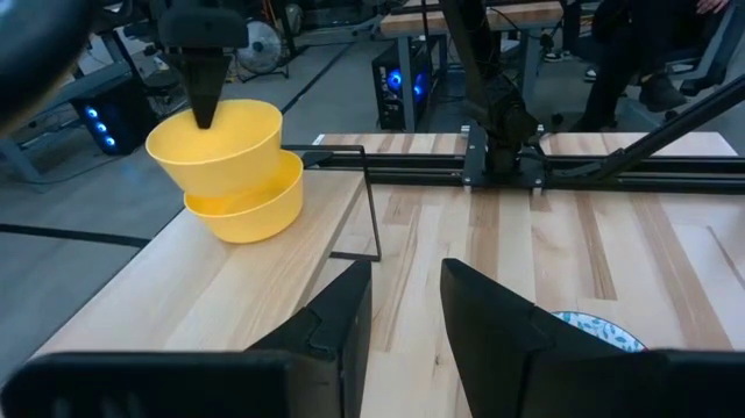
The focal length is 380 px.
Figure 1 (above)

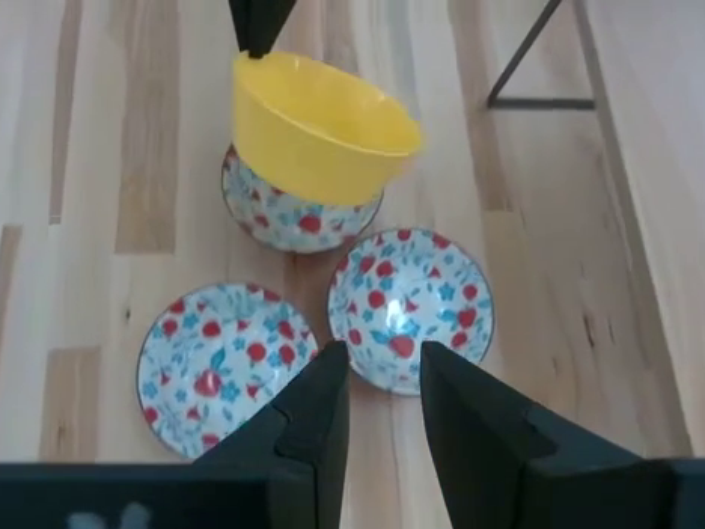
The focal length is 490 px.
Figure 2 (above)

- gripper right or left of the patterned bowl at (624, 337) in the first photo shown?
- left
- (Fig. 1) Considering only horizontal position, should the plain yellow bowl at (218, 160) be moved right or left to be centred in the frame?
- right
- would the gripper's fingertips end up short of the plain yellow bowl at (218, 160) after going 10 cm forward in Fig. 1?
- yes
